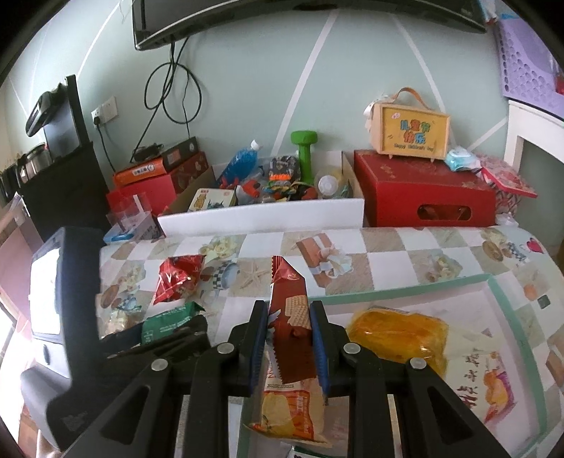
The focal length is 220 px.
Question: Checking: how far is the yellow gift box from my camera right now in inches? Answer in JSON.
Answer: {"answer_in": 17.6}

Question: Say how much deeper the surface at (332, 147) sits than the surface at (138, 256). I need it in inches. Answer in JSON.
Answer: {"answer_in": 9.6}

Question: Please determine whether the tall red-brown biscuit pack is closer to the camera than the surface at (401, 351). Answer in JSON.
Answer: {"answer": true}

